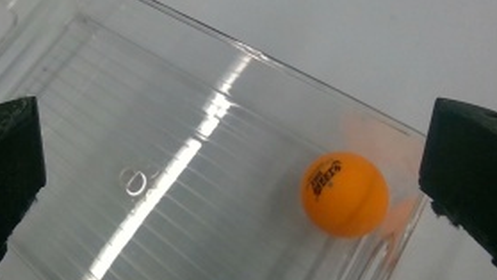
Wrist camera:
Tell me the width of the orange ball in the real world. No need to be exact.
37mm.
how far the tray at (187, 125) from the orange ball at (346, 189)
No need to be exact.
108mm.
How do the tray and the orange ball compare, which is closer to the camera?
The orange ball.
